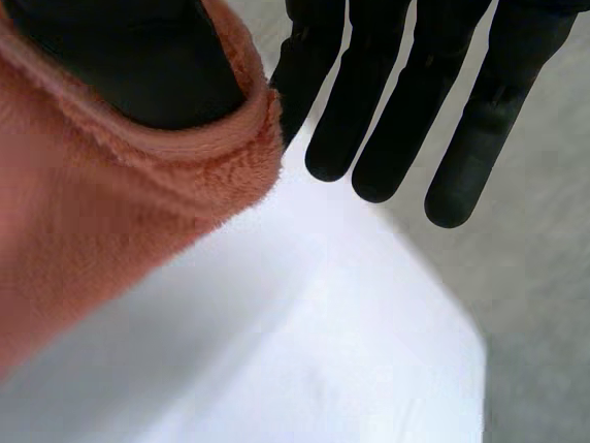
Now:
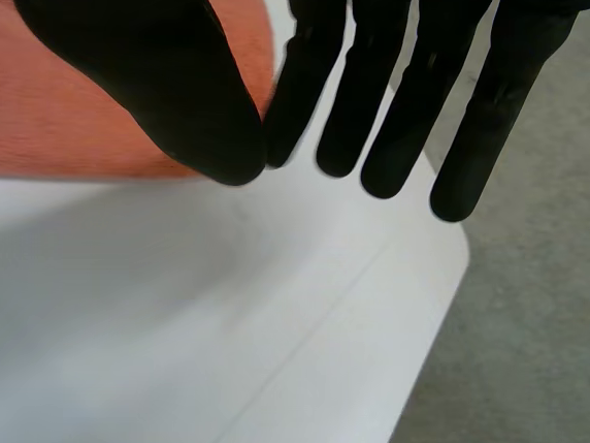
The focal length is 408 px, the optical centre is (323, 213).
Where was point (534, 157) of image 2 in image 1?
[511, 258]
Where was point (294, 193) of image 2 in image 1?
[340, 357]
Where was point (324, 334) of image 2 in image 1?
out of view
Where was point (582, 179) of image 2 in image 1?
[555, 269]
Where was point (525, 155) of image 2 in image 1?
[503, 257]
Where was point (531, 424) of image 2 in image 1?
out of view
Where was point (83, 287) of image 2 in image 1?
out of view
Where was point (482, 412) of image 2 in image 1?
out of view
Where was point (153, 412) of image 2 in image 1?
out of view
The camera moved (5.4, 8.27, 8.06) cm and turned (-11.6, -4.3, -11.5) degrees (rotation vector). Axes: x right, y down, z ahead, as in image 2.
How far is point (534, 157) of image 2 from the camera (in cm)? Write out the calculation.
In image 1: (511, 258)
Lens distortion: small
Corrected for the turn = (511, 258) rotated by (11.6, 4.3, 11.5) degrees = (542, 217)
Parallax in y = 217 − 157 = 60 px
Pixels from centre = 217 − 213 = 4 px
Depth = (focal length × move down − pixels from centre × move ahead) / parallax = (408 × 8.27 − 4 × 8.06) / 60 = (3374.16 − 32.24) / 60 = 3341.92 / 60 = 55.7 cm
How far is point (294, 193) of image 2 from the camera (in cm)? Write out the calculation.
In image 1: (340, 357)
Lens distortion: small
Corrected for the turn = (340, 357) rotated by (11.6, 4.3, 11.5) degrees = (349, 273)
Parallax in y = 273 − 193 = 80 px
Pixels from centre = 273 − 213 = 60 px
Depth = (focal length × move down − pixels from centre × move ahead) / parallax = (408 × 8.27 − 60 × 8.06) / 80 = (3374.16 − 483.6) / 80 = 2890.56 / 80 = 36.1 cm
